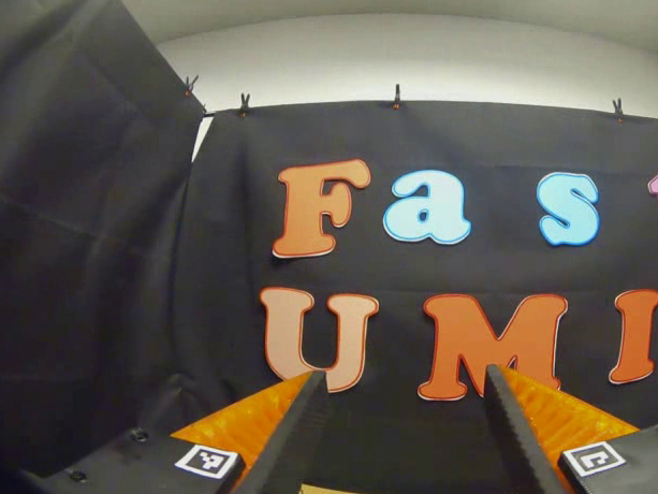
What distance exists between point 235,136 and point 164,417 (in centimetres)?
98.2

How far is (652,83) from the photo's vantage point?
1.25 metres

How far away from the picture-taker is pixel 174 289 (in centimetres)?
90.7

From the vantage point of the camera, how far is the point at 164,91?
0.91 m

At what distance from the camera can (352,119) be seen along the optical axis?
943mm

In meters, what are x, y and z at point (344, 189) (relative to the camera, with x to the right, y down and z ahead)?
(0.037, -0.169, 0.883)

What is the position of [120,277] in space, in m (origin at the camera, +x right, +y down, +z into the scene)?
(-0.533, 0.099, 0.753)

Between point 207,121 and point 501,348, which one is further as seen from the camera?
point 207,121

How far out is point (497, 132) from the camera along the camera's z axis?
79.8 centimetres

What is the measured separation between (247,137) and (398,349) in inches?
32.66

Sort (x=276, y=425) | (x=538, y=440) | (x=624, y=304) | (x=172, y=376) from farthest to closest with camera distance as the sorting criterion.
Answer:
(x=172, y=376) > (x=624, y=304) > (x=276, y=425) > (x=538, y=440)

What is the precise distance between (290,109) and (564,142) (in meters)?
0.84

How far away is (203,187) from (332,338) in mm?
625

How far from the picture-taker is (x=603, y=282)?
616 mm

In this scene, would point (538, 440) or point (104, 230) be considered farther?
point (104, 230)

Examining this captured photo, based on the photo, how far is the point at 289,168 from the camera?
0.95 meters

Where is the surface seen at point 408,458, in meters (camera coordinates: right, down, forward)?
(0.157, 0.597, 0.681)

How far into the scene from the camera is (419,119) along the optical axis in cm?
88.2

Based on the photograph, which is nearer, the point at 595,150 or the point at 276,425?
the point at 276,425

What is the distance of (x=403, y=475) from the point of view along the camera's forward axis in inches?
26.47

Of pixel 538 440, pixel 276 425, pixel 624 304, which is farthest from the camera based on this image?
pixel 624 304

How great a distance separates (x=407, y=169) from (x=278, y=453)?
84.6 cm

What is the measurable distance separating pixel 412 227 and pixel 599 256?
477mm
